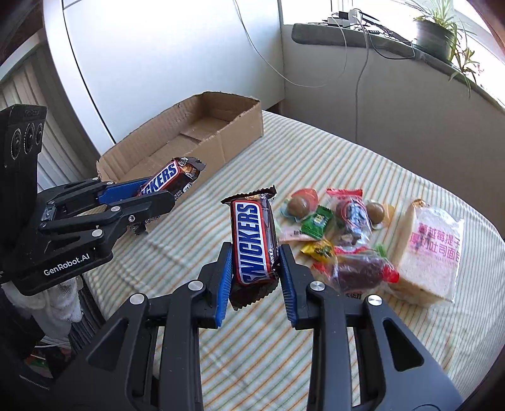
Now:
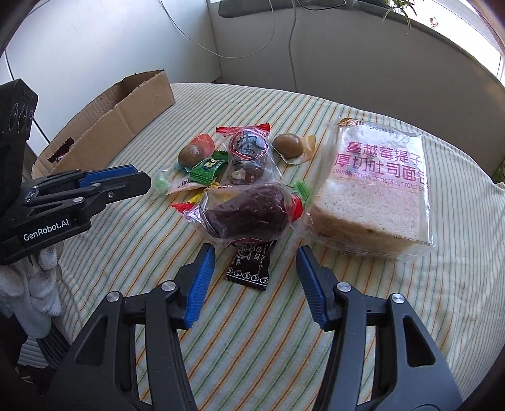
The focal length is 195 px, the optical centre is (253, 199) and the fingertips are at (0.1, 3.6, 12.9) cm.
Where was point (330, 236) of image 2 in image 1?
[399, 290]
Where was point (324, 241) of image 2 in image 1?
[393, 292]
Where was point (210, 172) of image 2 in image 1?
[319, 228]
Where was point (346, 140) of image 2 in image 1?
[418, 221]
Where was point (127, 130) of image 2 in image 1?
[221, 156]
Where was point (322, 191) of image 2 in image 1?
[401, 261]
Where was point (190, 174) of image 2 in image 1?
[302, 226]
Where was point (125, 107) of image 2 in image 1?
[225, 135]
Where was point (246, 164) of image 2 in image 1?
[355, 232]
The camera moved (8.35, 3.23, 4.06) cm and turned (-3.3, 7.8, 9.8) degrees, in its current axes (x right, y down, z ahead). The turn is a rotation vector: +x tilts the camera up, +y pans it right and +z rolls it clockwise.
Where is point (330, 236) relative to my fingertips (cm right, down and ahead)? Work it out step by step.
In image 1: (399, 290)
Lens distortion: too large to triangulate
Depth ≈ 11.1 cm
Right of the camera ≈ 4.7 cm
Down from the camera ≈ 2.2 cm
Offset = (right, down, depth) - fingertips = (4.7, 2.2, 11.1) - (0.1, 3.6, 12.9) = (4.6, -1.4, -1.8) cm
Between the fingers? no
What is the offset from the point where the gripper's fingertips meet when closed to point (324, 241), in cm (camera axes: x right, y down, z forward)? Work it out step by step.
In image 1: (393, 292)
Lens distortion: too large to triangulate
Depth ≈ 11.4 cm
Right of the camera ≈ 4.4 cm
Down from the camera ≈ 2.6 cm
Offset = (right, down, depth) - fingertips = (4.4, 2.6, 11.4) - (0.1, 3.6, 12.9) = (4.3, -1.0, -1.5) cm
Between the fingers? maybe
